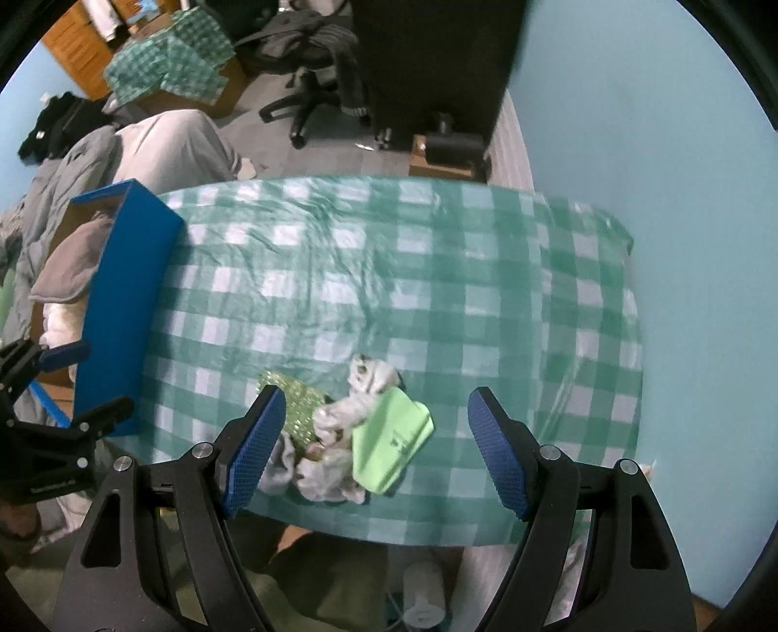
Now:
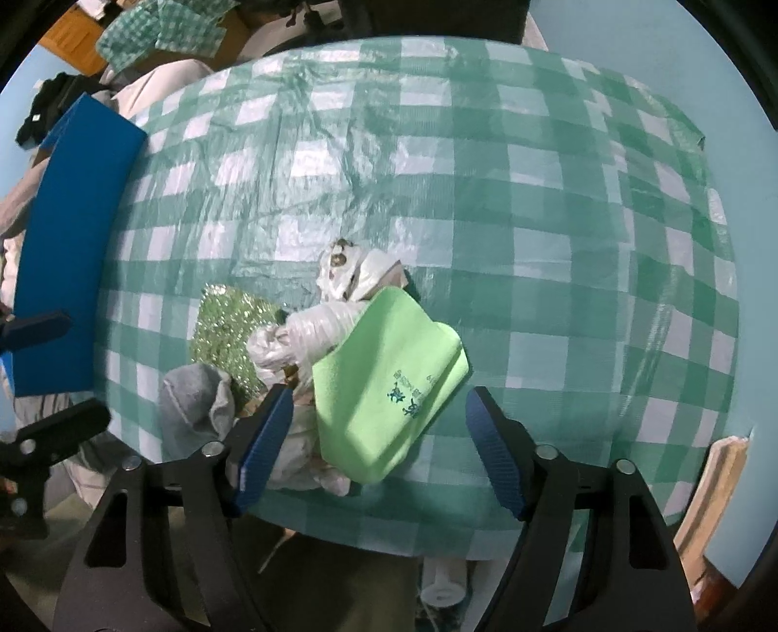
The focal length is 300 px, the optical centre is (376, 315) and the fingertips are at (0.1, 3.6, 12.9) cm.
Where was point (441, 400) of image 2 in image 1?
[418, 445]
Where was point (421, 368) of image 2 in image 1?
[407, 428]
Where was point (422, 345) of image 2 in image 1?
[408, 416]
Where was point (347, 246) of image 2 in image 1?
[366, 360]
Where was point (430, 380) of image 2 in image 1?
[412, 434]
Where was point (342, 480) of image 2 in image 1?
[359, 494]
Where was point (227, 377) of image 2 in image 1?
[287, 433]
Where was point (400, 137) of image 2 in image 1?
[396, 280]
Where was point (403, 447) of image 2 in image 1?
[396, 472]
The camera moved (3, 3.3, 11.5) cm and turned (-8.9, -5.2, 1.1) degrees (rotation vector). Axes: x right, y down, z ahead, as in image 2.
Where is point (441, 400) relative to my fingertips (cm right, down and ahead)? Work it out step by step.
Same point in image 1: (418, 445)
Lens distortion: small
With the camera's turn undone = (418, 445) rotated by (8.9, 5.2, -1.1) degrees = (445, 393)
Shift in y = 393 − 400 = -7 px, too small to triangulate
Depth ≈ 14.7 cm
Right of the camera ≈ 3.3 cm
Down from the camera ≈ 4.4 cm
From the fingertips = (right, down, depth) − fingertips = (3.3, 4.4, 14.7) − (0.1, 3.6, 12.9) = (3.2, 0.8, 1.8) cm
Would closing now pinch that exact spot? no
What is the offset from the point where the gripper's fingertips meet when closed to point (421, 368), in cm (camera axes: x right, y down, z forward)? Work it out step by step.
Same point in image 1: (407, 428)
Lens distortion: too large to triangulate
Depth ≈ 13.6 cm
Right of the camera = (x − centre x) × depth / focal length = (421 − 376) × 13.6 / 300 = 2.0 cm
Down from the camera = (y − centre y) × depth / focal length = (368 − 315) × 13.6 / 300 = 2.4 cm
From the fingertips = (right, down, depth) − fingertips = (2.0, 2.4, 13.6) − (0.1, 3.6, 12.9) = (1.9, -1.2, 0.7) cm
Would closing now pinch that exact spot? maybe
